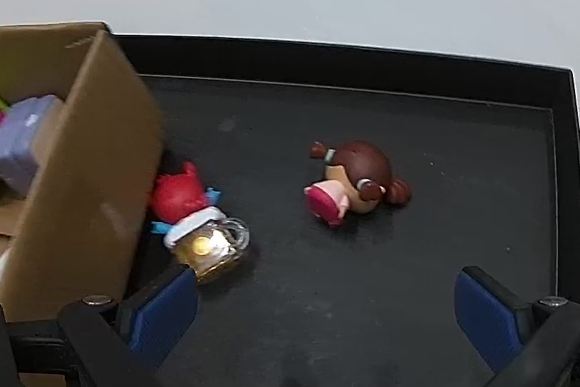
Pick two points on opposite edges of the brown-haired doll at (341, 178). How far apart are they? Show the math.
True size ≈ 4.3 cm
Edge pixels: (304, 190), (390, 164)
Apparent size = sqrt((390 - 304)^2 + (190 - 164)^2) = 90 px
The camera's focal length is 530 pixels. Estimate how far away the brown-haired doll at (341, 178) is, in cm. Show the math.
Depth = focal length * true size / apparent size = 530 * 4.3 / 90 = 25.3 cm
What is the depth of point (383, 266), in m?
0.254
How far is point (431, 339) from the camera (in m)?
0.233
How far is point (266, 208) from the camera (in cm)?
27.8
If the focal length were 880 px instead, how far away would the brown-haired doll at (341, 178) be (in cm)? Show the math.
Depth = focal length * true size / apparent size = 880 * 4.3 / 90 = 42.0 cm
